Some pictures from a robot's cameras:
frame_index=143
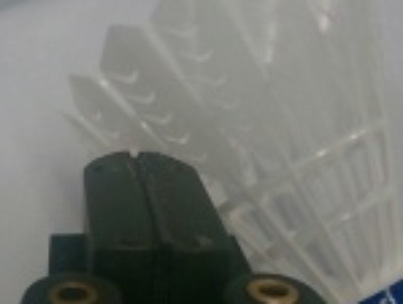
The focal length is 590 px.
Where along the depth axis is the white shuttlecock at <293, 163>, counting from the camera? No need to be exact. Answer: around 12 centimetres
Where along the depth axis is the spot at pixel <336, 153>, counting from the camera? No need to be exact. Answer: around 13 centimetres
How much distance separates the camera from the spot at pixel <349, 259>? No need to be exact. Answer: around 11 centimetres
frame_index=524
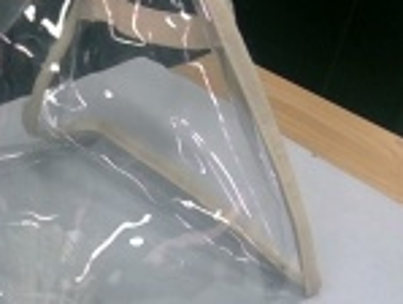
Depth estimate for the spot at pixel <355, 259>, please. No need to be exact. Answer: around 37 centimetres
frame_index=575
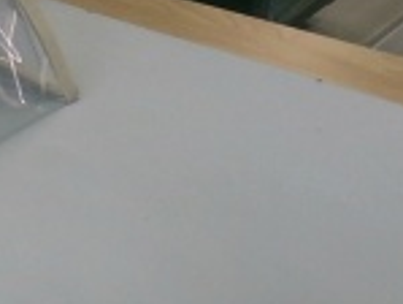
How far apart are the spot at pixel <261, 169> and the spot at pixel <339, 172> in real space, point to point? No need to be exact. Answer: around 4 centimetres
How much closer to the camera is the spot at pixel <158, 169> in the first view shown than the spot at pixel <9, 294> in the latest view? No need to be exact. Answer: 13 centimetres
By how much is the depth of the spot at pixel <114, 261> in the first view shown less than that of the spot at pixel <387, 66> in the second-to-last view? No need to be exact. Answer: 149 centimetres
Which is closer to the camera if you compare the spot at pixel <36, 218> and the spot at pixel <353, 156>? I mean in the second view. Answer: the spot at pixel <36, 218>
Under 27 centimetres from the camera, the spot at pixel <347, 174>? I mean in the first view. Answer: yes
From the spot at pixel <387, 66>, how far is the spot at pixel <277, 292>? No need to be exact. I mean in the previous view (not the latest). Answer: around 133 centimetres
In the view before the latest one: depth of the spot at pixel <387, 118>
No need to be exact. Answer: around 168 centimetres
